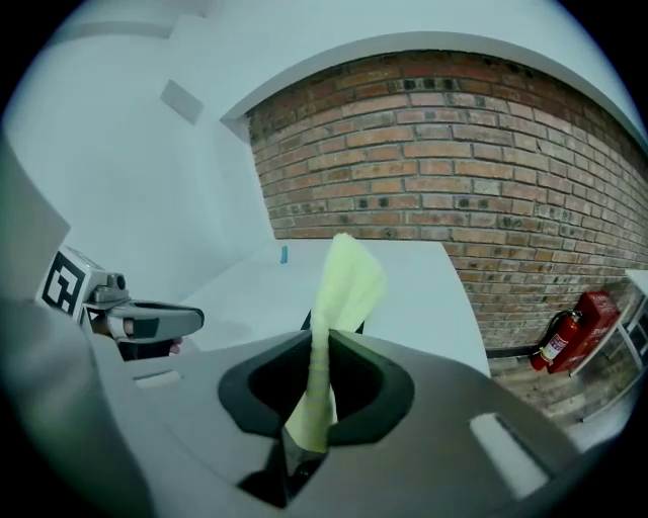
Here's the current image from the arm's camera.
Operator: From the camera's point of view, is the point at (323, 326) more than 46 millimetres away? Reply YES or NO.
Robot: YES
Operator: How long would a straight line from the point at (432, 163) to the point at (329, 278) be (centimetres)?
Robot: Close to 56.0 centimetres.
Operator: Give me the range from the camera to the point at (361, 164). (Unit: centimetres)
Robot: About 49.6 centimetres.
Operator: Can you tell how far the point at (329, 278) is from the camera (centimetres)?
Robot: It's 12.0 centimetres away.
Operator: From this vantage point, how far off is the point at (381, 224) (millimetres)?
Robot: About 567 millimetres.
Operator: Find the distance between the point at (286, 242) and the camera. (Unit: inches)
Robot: It's about 29.9 inches away.
